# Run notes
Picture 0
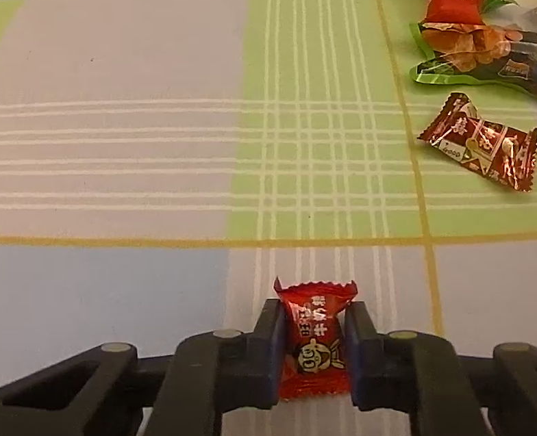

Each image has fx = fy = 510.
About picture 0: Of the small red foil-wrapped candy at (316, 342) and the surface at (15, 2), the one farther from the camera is the surface at (15, 2).
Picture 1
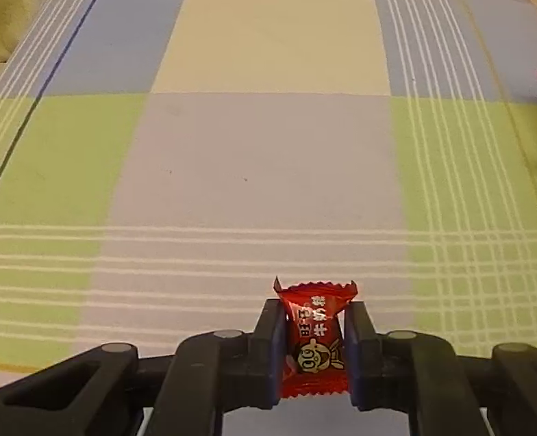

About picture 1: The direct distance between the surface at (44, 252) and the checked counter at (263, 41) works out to 7.9 inches.
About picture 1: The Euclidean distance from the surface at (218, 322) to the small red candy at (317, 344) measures 3.2 inches.
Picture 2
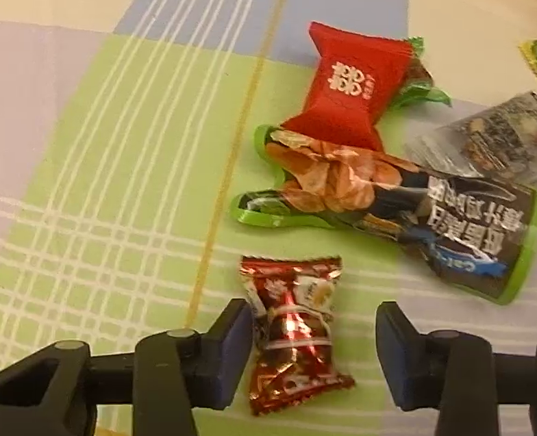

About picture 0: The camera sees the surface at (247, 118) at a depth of 9.0 inches.
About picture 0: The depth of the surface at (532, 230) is 7.9 inches.
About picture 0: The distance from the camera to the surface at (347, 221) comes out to 7.9 inches.
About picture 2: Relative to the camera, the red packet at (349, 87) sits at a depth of 7.9 inches.
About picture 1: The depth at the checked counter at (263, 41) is 13.2 inches.
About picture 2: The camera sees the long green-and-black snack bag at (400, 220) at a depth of 6.9 inches.
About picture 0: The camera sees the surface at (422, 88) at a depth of 9.6 inches.
